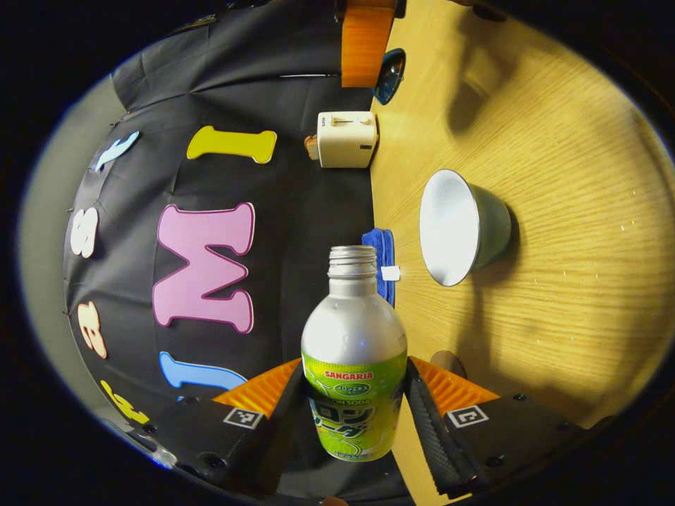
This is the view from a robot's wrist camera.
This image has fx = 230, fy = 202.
Given the spot at (268, 228) and the spot at (343, 169), return the one closer to the camera. Tell me briefly. It looks like the spot at (268, 228) is nearer.
What's the z-distance of the spot at (276, 324) from the camera? Roughly is fine. Tell me briefly. It's about 503 mm away.
What's the range from the camera to the spot at (349, 288)? Roughly is fine. Tell me briefly. It's 118 mm away.
Report the depth value at the spot at (183, 348). Roughly is fine. Tell me briefly. 432 mm, roughly.
What's the distance to the spot at (282, 260) from the camera position? Roughly is fine. Tell me briefly. Depth: 547 mm.
Distance of the spot at (282, 260) relative to the spot at (343, 169)? Roughly is fine. Tell me briefly. Close to 367 mm.
camera to the spot at (190, 306) distance pls
Roughly is fine. Tell me briefly. Close to 458 mm.
